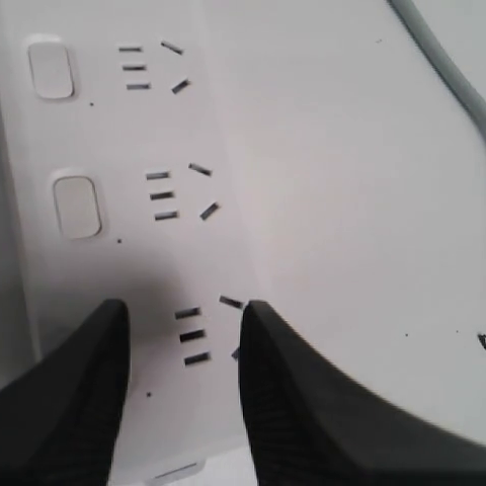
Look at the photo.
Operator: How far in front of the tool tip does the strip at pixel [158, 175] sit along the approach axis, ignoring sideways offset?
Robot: about 1.9 inches
